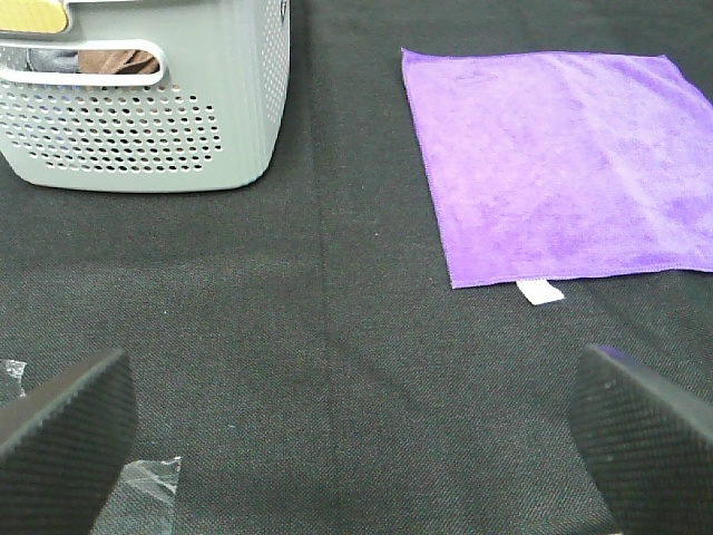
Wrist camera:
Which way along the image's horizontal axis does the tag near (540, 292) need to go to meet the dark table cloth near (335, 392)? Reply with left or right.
left
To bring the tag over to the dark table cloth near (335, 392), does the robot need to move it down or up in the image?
down
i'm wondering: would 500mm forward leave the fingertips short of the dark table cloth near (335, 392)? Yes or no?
no
